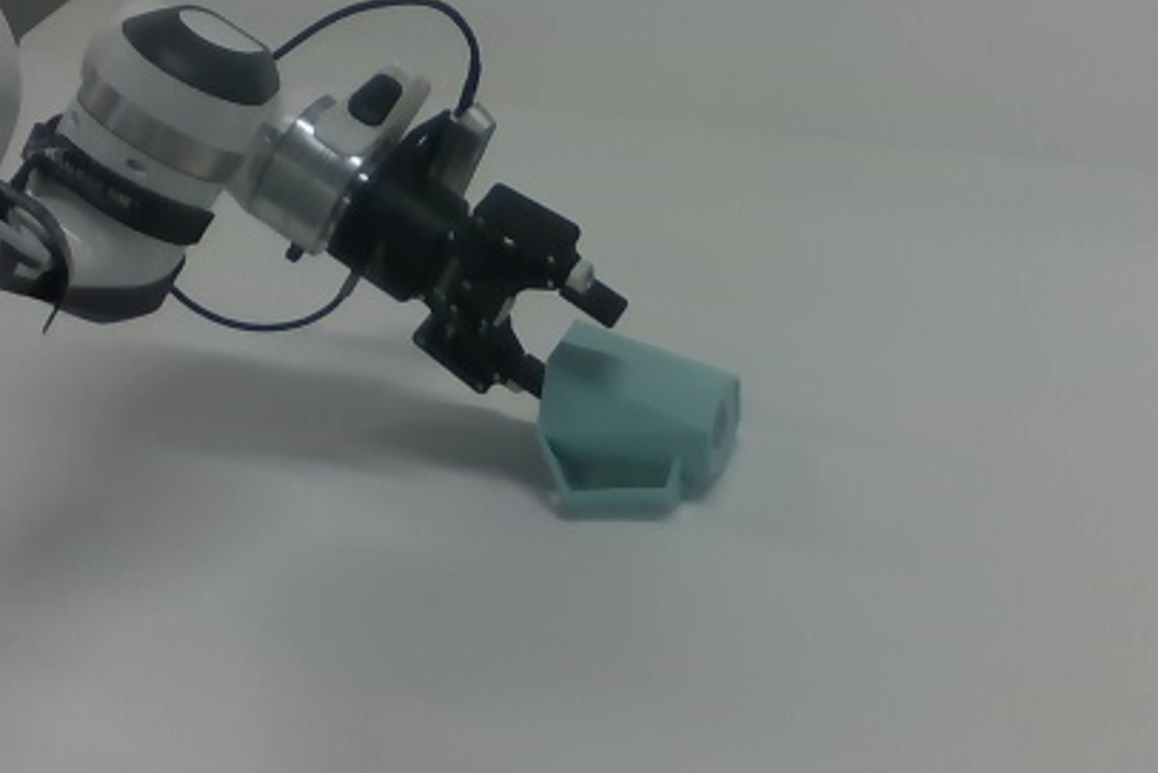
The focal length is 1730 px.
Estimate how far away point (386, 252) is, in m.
1.009
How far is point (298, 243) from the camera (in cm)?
102.9
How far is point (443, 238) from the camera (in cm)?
101.5
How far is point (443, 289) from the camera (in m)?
1.040
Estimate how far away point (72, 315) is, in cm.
95.1
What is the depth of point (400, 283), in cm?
101.4
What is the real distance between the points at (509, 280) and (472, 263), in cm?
2.8
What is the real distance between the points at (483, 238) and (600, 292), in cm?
7.6
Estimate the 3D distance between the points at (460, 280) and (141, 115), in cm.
21.1
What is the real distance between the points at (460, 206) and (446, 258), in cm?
3.1
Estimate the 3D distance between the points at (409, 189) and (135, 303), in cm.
17.0
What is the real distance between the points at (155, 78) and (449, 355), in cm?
26.7
